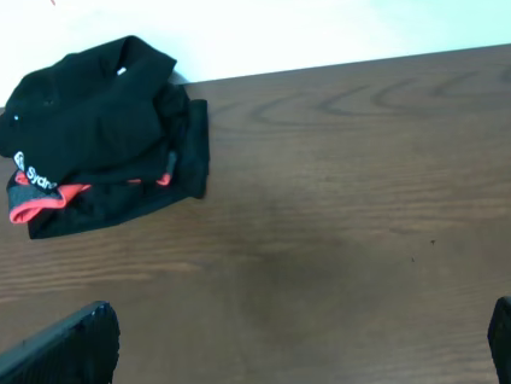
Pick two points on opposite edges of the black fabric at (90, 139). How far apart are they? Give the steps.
Actual size ~ 27.2 cm
Opposite edges: (15, 163), (206, 103)
Size in pixels = sqrt((206 - 15)**2 + (163 - 103)**2) = 200 px
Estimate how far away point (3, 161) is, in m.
0.585
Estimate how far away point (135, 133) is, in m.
0.449
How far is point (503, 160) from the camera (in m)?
0.572
